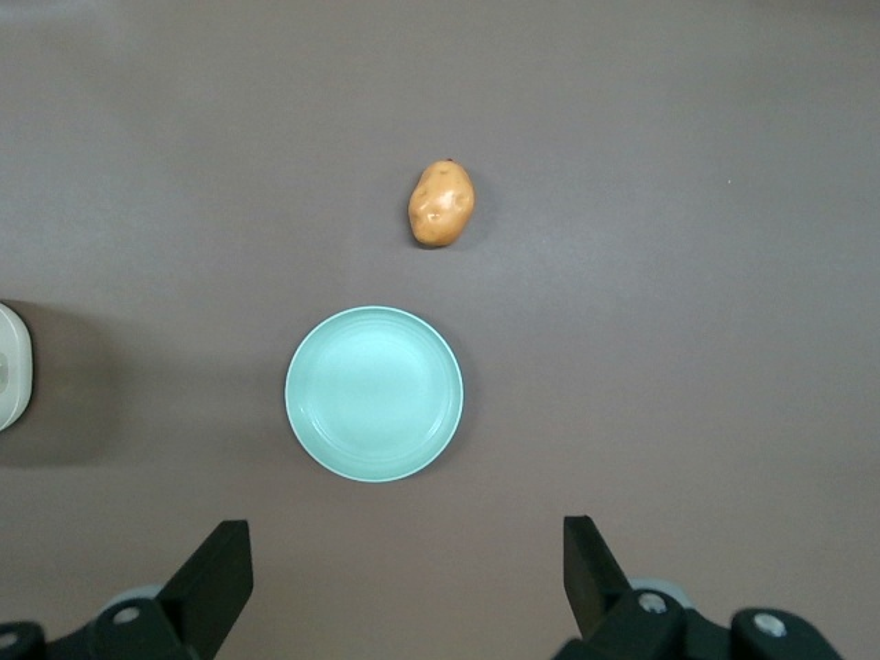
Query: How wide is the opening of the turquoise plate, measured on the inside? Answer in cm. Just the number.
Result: 18.3
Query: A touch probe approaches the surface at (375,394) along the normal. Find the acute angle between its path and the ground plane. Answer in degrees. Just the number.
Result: 90
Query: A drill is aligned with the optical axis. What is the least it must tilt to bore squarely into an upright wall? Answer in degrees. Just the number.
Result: 87
